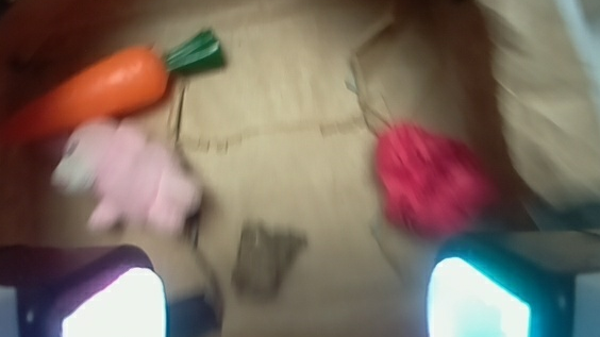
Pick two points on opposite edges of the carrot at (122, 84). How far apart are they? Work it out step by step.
Physical size ≈ 12.1 cm
Endpoints: (4, 141), (217, 39)
Size in the image = sqrt((217 - 4)^2 + (141 - 39)^2) = 236 px
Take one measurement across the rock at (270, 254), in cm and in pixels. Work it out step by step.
Physical size ≈ 3.6 cm
Endpoints: (260, 300), (276, 227)
Size in the image = sqrt((276 - 260)^2 + (300 - 227)^2) = 75 px
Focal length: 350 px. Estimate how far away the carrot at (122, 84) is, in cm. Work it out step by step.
Distance = focal length * physical size / size in the image = 350 * 12.1 / 236 = 17.9 cm
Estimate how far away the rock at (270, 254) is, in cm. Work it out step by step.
Distance = focal length * physical size / size in the image = 350 * 3.6 / 75 = 16.8 cm
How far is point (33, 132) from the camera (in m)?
0.178
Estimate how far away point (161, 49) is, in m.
0.196
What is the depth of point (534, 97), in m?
0.099
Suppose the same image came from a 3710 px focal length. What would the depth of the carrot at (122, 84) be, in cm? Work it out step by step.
Distance = focal length * physical size / size in the image = 3710 * 12.1 / 236 = 190.2 cm
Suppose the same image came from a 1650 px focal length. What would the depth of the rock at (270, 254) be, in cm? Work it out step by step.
Distance = focal length * physical size / size in the image = 1650 * 3.6 / 75 = 79.2 cm
